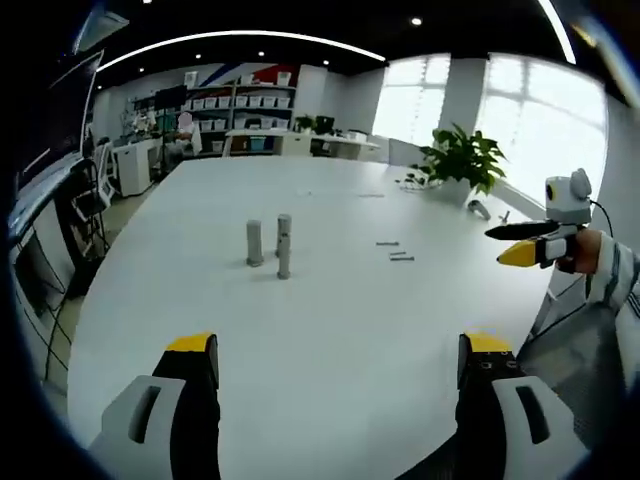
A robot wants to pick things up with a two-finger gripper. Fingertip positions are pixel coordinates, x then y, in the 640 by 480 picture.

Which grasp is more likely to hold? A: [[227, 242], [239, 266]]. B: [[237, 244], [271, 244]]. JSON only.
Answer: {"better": "B", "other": "misses"}

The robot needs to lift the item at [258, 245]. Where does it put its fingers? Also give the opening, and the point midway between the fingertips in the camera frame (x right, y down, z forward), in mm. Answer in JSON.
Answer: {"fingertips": [[237, 239], [272, 244]], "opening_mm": 53, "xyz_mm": [-110, -3, 278]}

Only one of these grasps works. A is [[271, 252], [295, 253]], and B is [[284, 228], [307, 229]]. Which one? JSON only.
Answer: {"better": "A", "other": "slips"}

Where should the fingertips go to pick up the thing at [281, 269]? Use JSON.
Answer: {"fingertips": [[269, 243], [296, 244]]}

